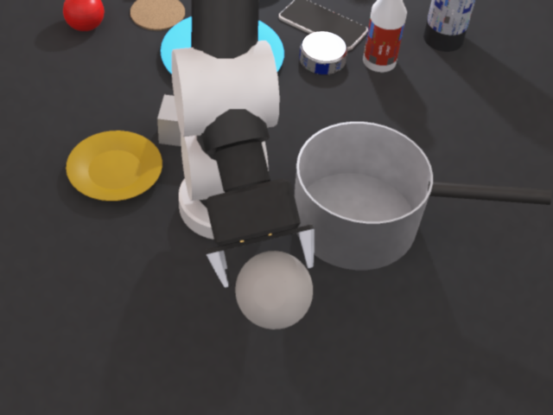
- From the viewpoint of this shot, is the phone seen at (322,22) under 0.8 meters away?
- no
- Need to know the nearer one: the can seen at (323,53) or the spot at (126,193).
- Looks like the spot at (126,193).
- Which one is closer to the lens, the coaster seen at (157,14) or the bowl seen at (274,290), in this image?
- The bowl is in front.
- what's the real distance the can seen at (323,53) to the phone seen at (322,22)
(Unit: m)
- Somewhere around 0.12 meters.
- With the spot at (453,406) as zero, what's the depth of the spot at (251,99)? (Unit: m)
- Approximately -0.17 meters.
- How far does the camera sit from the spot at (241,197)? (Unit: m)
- It's 1.03 meters away.
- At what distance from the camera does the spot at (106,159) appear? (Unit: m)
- The spot at (106,159) sits about 1.43 meters away.
